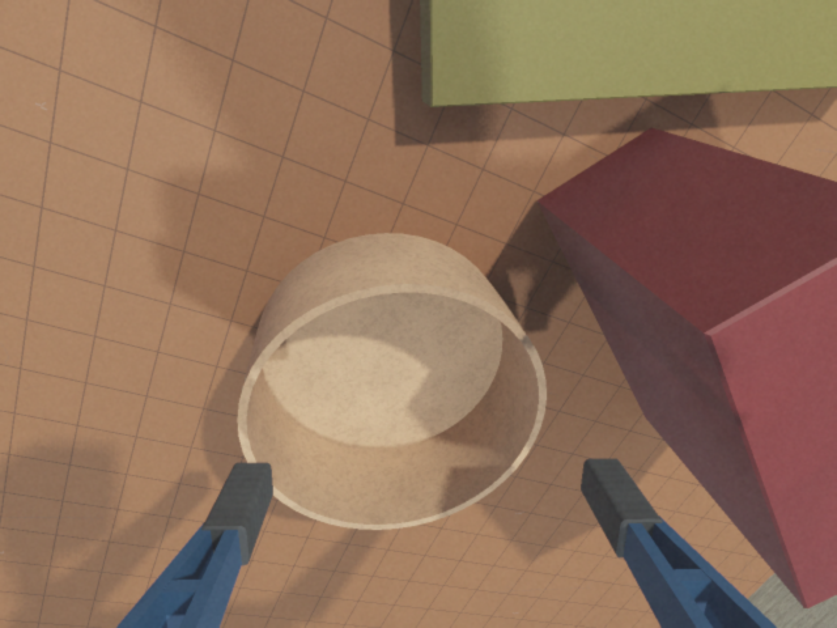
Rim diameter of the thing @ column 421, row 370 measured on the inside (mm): 97
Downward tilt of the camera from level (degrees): 60
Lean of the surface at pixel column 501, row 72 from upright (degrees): 90
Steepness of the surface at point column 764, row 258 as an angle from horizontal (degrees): 90
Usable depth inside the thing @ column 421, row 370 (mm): 40
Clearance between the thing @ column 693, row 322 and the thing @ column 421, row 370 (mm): 29
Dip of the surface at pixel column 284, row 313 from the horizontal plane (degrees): 89
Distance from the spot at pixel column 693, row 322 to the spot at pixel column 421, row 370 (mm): 119
